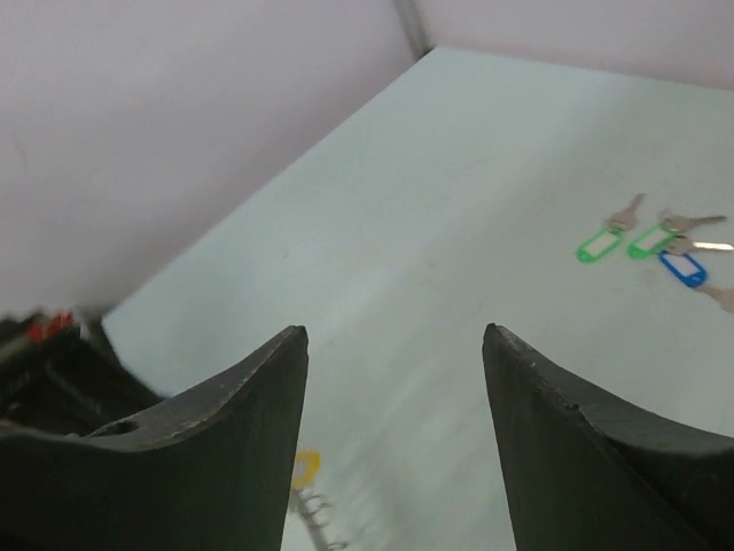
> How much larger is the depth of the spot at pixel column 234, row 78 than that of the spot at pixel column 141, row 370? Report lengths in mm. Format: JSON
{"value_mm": 139}
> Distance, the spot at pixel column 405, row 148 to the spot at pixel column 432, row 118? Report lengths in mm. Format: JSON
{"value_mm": 69}
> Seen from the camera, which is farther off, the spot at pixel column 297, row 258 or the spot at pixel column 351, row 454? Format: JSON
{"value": "spot at pixel column 297, row 258"}
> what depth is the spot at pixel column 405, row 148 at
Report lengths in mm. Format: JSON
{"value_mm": 696}
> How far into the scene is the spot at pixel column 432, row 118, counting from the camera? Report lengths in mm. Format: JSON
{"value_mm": 717}
